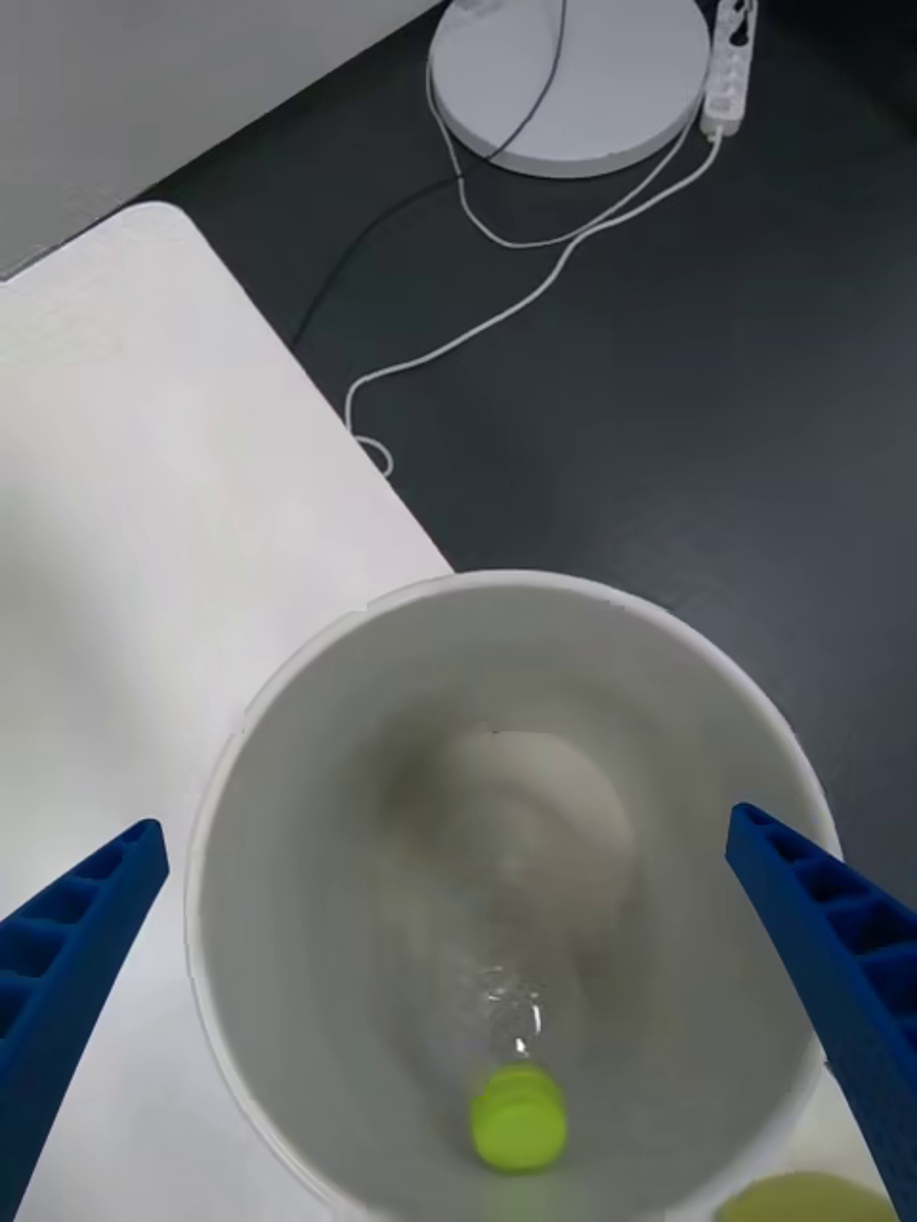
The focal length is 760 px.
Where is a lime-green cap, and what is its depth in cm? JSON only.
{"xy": [516, 1117], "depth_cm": 24.8}
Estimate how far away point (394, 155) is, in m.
1.57
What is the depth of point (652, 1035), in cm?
29.6
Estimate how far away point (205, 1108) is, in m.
0.43
